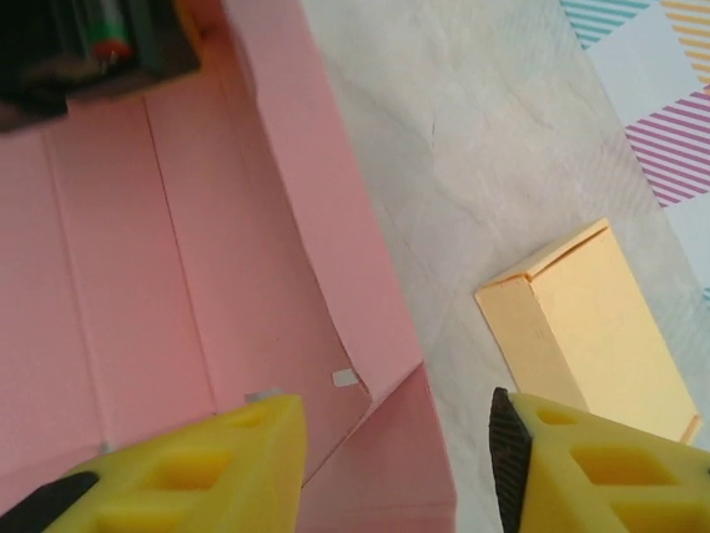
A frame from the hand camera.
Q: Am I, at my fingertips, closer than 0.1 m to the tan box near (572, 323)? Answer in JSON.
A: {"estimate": false}
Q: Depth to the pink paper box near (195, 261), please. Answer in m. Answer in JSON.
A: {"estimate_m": 0.215}
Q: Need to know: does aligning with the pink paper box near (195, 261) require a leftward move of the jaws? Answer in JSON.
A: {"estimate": true}
